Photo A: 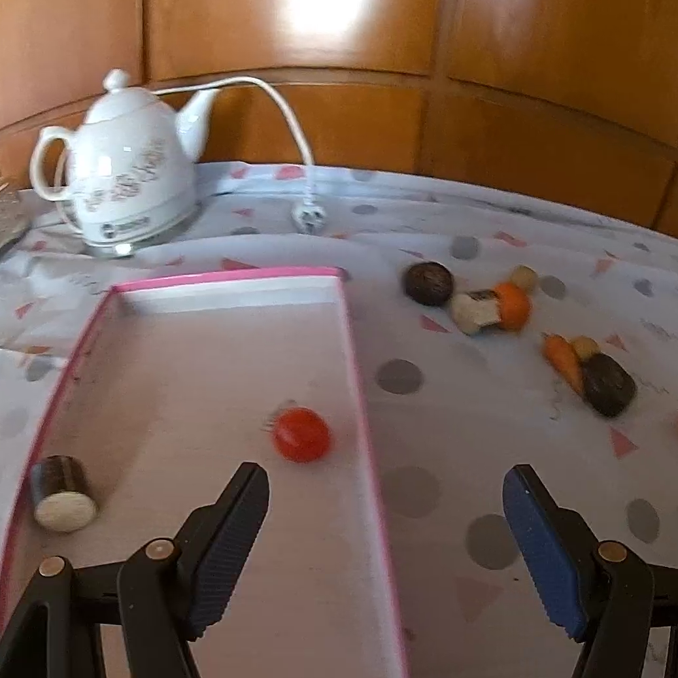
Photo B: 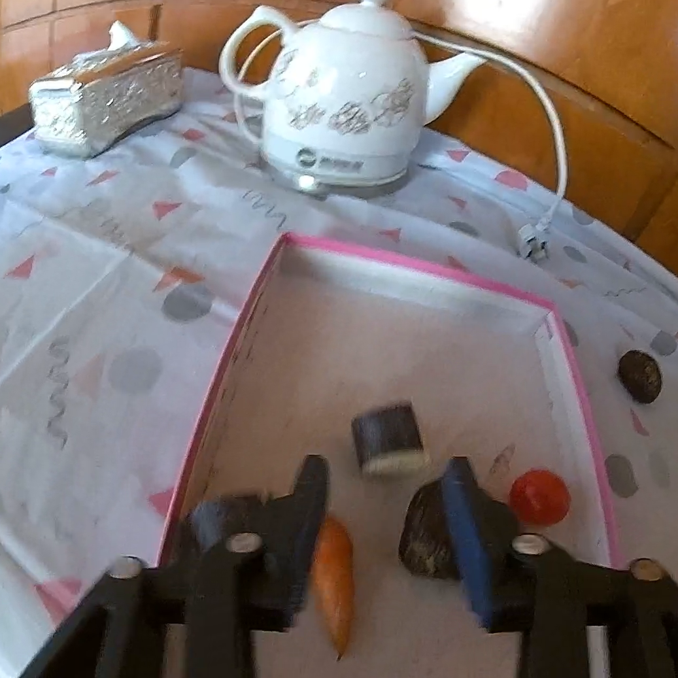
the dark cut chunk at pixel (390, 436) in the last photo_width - 1.1 inches.
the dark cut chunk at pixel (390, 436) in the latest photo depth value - 6.2 inches.
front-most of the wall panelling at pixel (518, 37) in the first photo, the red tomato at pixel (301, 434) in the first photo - The red tomato.
